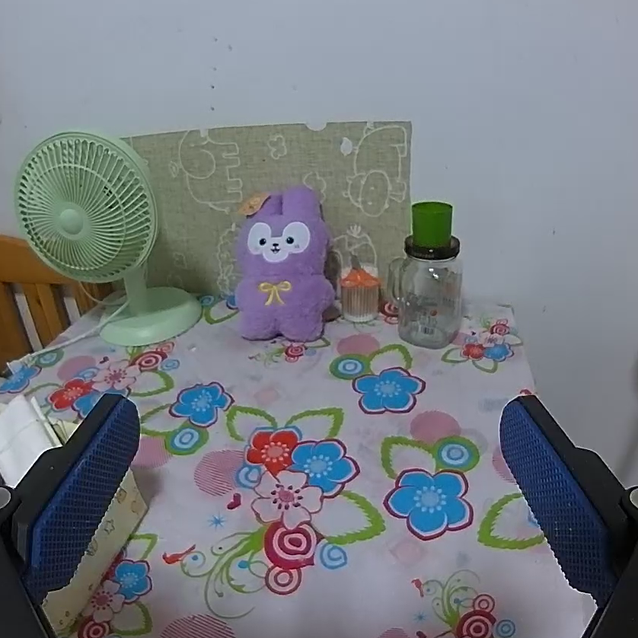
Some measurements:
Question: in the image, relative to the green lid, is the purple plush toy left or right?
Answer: left

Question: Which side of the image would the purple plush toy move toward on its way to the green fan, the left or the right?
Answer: left

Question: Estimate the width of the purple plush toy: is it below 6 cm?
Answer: No.

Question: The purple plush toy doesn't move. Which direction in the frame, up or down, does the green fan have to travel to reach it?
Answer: down

